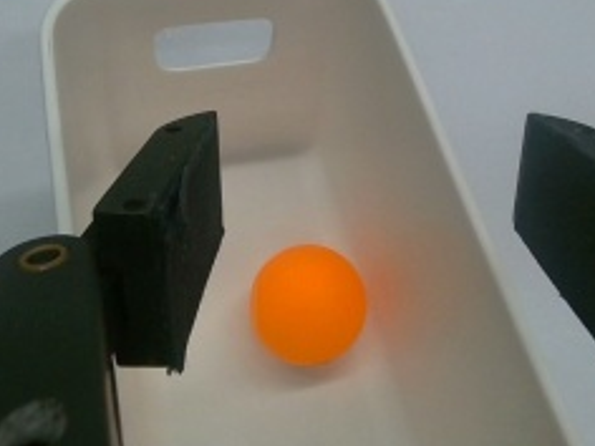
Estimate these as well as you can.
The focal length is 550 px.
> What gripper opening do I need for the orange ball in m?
~0.042 meters
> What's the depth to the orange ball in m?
~0.198 meters
